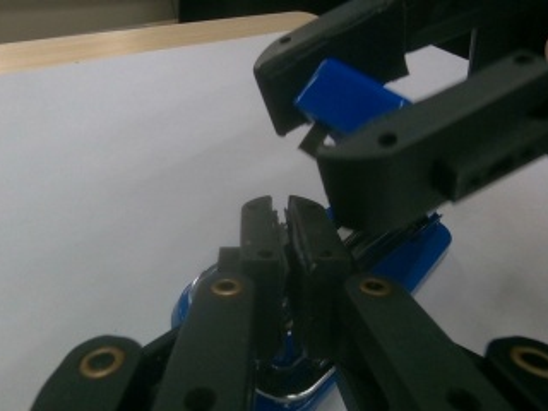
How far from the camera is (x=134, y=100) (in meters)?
0.236

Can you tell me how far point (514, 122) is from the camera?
6.7 cm

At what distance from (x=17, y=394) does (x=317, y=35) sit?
131 millimetres

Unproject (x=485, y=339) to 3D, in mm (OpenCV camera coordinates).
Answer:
(86, 55, 158)

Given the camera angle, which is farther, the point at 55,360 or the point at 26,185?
the point at 26,185

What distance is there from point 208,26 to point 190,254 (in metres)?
0.363

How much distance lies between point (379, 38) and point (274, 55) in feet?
0.102

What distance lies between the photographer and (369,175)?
65 millimetres

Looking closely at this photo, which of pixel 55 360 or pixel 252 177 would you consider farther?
pixel 252 177

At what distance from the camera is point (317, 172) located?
0.220 metres

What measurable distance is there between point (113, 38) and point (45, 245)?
28.6cm

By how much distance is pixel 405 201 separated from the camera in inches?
2.71

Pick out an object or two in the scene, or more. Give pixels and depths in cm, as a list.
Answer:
- stapler [401, 257]: 16.2 cm

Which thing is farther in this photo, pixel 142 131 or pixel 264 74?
pixel 142 131

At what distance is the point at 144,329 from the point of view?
4.98 inches

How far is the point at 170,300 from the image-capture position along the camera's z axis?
0.137m

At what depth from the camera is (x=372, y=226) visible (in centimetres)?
7.3

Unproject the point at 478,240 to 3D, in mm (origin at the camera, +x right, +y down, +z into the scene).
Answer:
(108, 19, 206)
